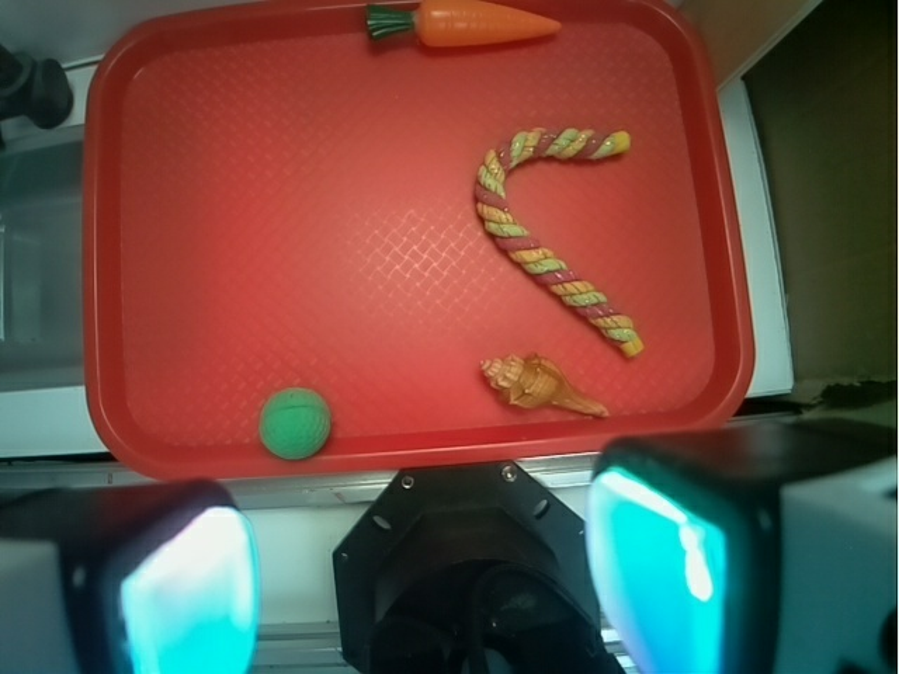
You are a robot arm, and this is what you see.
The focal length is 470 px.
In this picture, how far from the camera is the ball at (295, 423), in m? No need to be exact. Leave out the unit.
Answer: 0.24
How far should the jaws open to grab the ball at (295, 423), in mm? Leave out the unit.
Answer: 37
